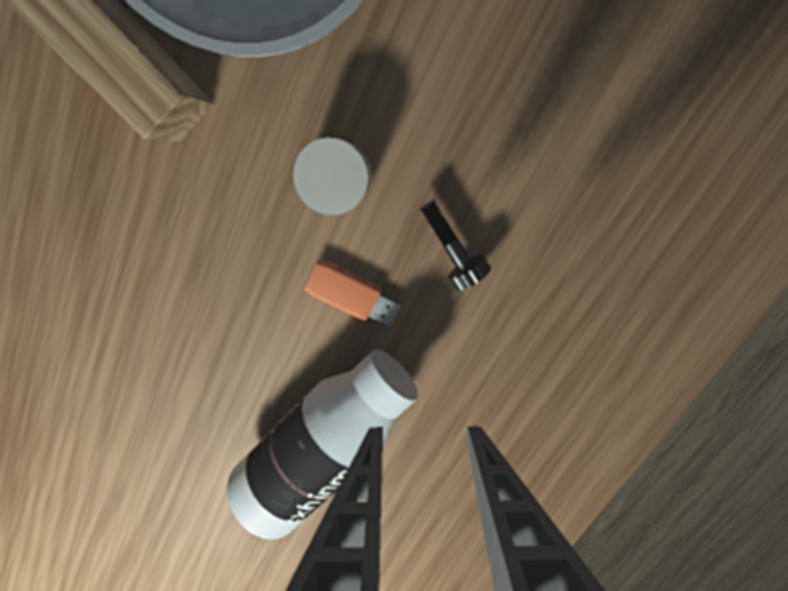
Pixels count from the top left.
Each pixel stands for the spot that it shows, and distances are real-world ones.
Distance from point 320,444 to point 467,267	100 mm
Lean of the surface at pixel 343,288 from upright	90°
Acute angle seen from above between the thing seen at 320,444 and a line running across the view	47°
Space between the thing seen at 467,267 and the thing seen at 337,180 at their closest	24 mm
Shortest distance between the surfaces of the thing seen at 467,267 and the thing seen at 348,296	26 mm
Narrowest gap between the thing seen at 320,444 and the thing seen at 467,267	46 mm
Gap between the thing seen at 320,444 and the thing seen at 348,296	12 mm
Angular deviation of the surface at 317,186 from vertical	90°
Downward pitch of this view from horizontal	72°
